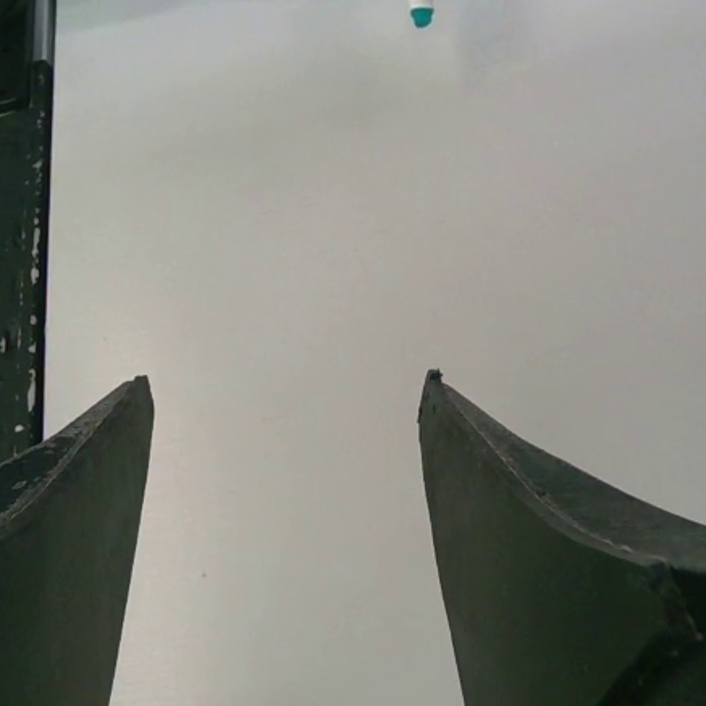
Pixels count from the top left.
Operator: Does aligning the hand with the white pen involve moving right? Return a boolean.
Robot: True
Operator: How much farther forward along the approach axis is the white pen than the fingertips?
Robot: 329 millimeters.
